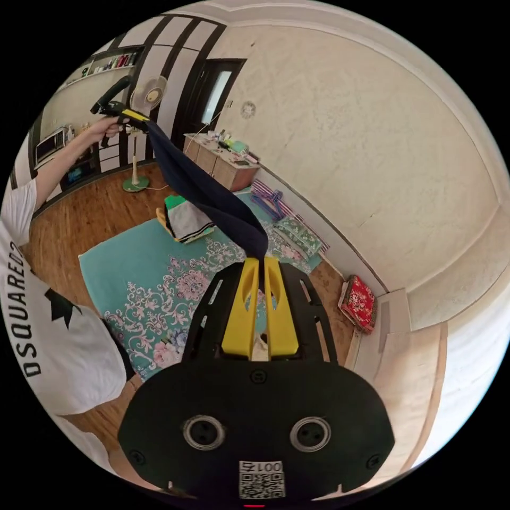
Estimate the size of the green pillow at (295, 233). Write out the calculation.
Real size ≈ 50.6 cm
Edges: (281, 220), (316, 253)
Size in pixels = √((316 - 281)² + (253 - 220)²) = 48 px
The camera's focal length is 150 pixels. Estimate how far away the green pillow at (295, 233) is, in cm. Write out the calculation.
Distance = focal length · real size / size in pixels = 150 · 50.6 / 48 = 158.1 cm
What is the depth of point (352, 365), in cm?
101.2
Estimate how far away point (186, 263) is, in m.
0.944
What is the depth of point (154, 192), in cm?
179.9
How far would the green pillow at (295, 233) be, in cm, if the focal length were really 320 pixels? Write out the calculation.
Distance = focal length · real size / size in pixels = 320 · 50.6 / 48 = 337.3 cm
